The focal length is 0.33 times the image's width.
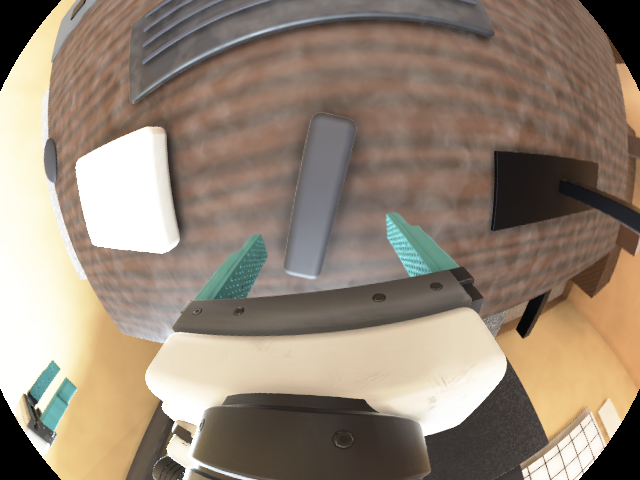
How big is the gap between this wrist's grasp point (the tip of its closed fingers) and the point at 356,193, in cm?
9.1

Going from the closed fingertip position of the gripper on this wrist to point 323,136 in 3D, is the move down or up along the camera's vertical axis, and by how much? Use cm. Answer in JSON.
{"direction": "up", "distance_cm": 10.0}

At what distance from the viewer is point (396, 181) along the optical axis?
0.785 ft

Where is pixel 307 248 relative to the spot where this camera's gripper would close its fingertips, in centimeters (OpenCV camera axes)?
(-1.8, 1.4, 6.2)

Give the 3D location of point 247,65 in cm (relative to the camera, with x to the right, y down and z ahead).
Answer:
(-8.8, -21.1, 18.6)

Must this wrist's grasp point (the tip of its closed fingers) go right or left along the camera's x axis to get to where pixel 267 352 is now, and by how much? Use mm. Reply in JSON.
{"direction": "left", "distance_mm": 18}

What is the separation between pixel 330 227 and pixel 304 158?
0.269 ft

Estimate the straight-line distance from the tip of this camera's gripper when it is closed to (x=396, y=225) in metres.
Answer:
0.065

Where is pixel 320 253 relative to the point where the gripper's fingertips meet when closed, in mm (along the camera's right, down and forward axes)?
(-3, 20, 65)

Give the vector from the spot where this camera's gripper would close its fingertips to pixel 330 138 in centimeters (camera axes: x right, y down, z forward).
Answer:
(0.7, -9.8, 1.1)

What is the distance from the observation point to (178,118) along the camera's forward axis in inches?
8.31

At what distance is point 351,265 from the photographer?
0.947 feet

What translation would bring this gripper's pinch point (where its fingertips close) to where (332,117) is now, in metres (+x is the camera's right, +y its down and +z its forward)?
(0.009, -0.120, 0.004)

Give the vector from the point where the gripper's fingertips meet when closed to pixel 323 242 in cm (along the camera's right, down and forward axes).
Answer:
(0.0, 0.7, 5.9)

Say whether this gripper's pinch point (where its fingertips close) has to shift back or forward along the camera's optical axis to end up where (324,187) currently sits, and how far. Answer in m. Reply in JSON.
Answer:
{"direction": "forward", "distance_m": 0.032}

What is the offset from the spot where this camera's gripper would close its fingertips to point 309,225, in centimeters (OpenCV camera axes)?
(-1.5, -1.2, 5.0)

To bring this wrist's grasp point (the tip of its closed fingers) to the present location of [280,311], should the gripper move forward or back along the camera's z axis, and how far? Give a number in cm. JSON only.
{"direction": "back", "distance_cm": 11.7}

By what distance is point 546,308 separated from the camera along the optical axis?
4.025ft

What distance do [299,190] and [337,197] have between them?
4.1cm

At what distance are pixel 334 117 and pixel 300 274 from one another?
0.187m
